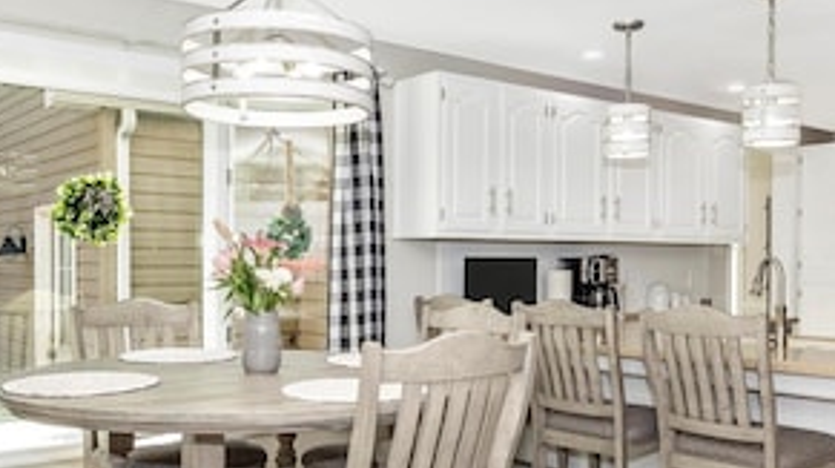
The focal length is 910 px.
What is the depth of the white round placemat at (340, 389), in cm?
234.2
